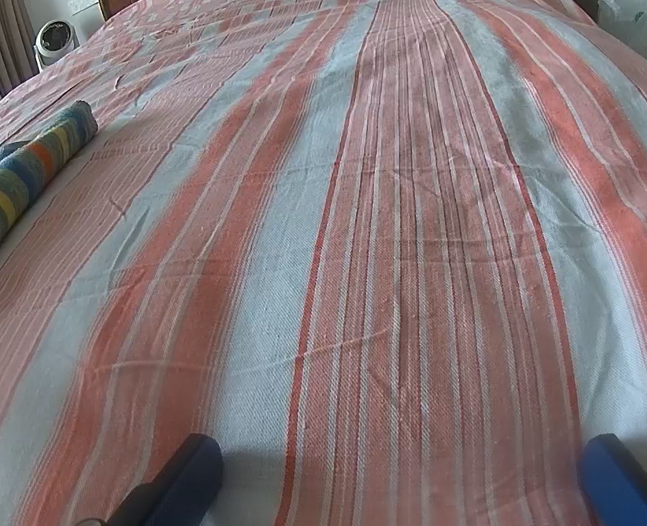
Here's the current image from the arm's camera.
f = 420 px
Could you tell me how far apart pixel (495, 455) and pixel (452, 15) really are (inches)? 14.6 in
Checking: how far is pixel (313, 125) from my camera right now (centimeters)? 19.7 cm
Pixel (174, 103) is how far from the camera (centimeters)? 27.3 cm
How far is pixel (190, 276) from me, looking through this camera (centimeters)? 14.1 cm
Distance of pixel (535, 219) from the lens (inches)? 4.9 in
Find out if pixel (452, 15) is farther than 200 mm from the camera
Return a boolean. true
